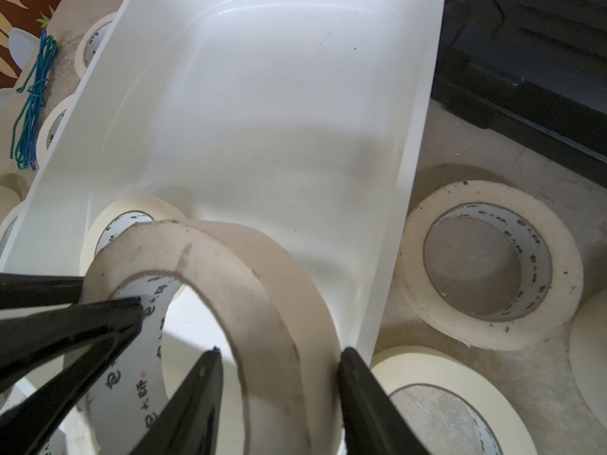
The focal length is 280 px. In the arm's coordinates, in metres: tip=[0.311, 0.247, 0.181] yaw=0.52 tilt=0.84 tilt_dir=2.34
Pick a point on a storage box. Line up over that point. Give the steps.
Storage box: at (268, 87)
Where the gripper would land: (277, 365)
Offset right in the picture ≈ -0.055 m
Offset up in the picture ≈ 0.255 m
Picture right, in the arm's axes = (cos(yaw), sin(yaw)) = (cos(0.52), sin(0.52)) = (0.868, 0.497)
Picture up, in the arm's axes = (-sin(yaw), cos(yaw)) = (-0.497, 0.868)
Move = offset right · picture right + offset up · picture up = -0.055 · (0.868, 0.497) + 0.255 · (-0.497, 0.868) = (-0.174, 0.194) m
Target = tip + move = (0.311, 0.247) + (-0.174, 0.194) = (0.137, 0.441) m
Length of the move = √((-0.174)² + 0.194²) = 0.261 m
Lined up before the move (within 0.02 m)? 0.261 ≥ 0.02, so no
